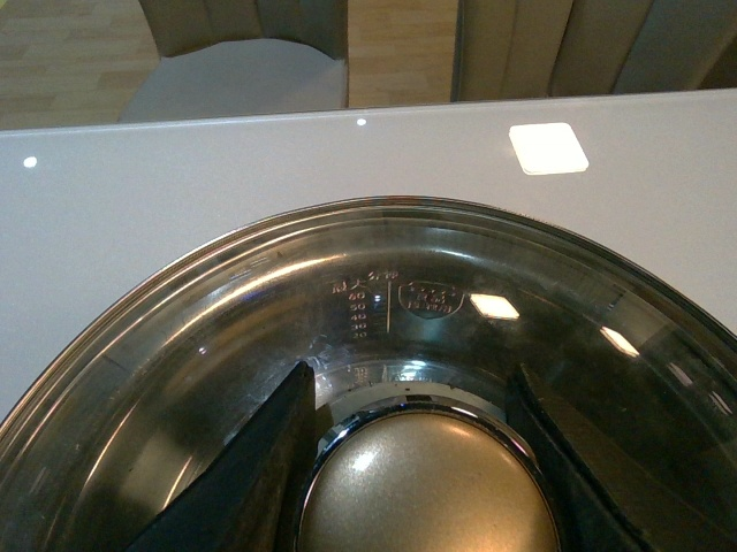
depth of point (688, 244)	36 centimeters
estimated 3D distance, point (392, 208) to point (119, 409)	12 centimeters
distance camera to point (392, 208)	18 centimeters
point (119, 409) range from camera	15 centimeters
closer: point (324, 493) or point (121, 422)	point (324, 493)
